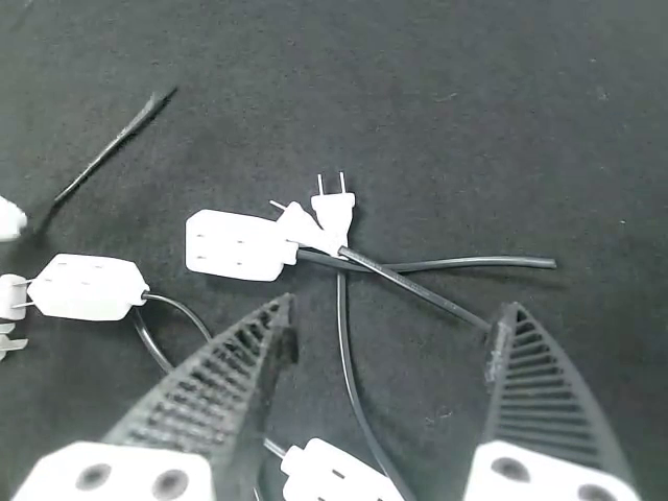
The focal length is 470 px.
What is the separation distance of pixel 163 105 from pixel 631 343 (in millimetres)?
297

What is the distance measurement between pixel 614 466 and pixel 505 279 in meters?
0.166

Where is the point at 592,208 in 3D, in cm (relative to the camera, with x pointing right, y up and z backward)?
(13.9, 1.9, -25.0)

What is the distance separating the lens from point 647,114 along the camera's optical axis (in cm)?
27.0

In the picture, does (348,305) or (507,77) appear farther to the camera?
(507,77)

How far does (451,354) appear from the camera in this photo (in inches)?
8.98

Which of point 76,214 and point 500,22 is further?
point 500,22

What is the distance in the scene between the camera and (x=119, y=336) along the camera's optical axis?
0.819 ft

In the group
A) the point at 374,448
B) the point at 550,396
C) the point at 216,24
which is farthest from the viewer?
the point at 216,24

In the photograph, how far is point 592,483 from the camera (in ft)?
0.253

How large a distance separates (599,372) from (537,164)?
0.371 ft

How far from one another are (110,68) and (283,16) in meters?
0.125

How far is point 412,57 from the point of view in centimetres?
30.4

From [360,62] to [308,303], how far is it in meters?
0.163

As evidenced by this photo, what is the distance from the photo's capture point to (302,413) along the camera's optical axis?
22.4 cm

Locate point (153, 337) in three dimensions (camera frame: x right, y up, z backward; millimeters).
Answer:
(-91, -49, -247)

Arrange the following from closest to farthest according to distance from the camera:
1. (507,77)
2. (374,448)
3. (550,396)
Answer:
(550,396) → (374,448) → (507,77)

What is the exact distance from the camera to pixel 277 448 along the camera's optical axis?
21.7 cm

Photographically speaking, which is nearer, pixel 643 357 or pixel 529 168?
pixel 643 357

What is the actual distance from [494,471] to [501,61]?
27.6cm

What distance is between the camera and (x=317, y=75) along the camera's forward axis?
306mm

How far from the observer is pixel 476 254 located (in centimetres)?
24.7

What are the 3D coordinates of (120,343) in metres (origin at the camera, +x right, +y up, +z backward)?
(-0.108, -0.052, -0.248)
